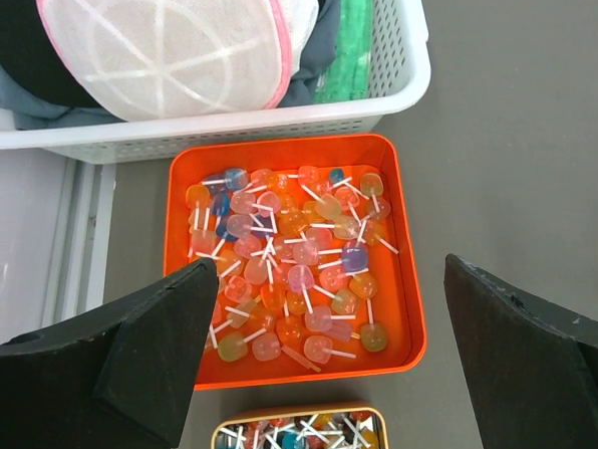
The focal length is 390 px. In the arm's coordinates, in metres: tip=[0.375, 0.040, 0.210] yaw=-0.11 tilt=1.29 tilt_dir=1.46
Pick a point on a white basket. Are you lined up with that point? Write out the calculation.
White basket: pixel (399, 73)
Going straight down, the gripper lands at: (330, 331)
Error right in the picture ≈ 0.056 m
Error up in the picture ≈ 0.188 m
Picture right, in the arm's axes = (cos(yaw), sin(yaw)) = (cos(-0.11), sin(-0.11)) = (0.994, -0.110)
Picture up, in the arm's axes = (-sin(yaw), cos(yaw)) = (0.110, 0.994)
Move = error right * picture right + error up * picture up = 0.056 * (0.994, -0.110) + 0.188 * (0.110, 0.994) = (0.076, 0.181) m
Target = tip + move = (0.375, 0.040) + (0.076, 0.181) = (0.451, 0.221) m
Length of the move = sqrt(0.076^2 + 0.181^2) = 0.196 m
Lined up (within 0.02 m)? 0.196 >= 0.02, so no
